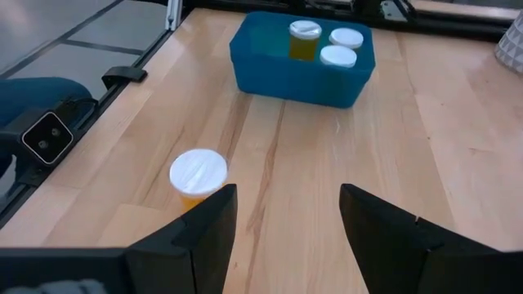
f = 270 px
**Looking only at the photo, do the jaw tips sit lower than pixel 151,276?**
no

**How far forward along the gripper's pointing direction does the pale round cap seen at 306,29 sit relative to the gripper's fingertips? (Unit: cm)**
roughly 30.9 centimetres

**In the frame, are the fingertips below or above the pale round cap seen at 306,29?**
below

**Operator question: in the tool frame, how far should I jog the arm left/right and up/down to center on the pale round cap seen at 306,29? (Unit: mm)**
right by 49 millimetres, up by 82 millimetres

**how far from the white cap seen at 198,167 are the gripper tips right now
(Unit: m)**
roughly 0.119 metres

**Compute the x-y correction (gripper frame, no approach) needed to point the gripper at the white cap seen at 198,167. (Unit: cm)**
left by 6.1 centimetres, down by 3.3 centimetres

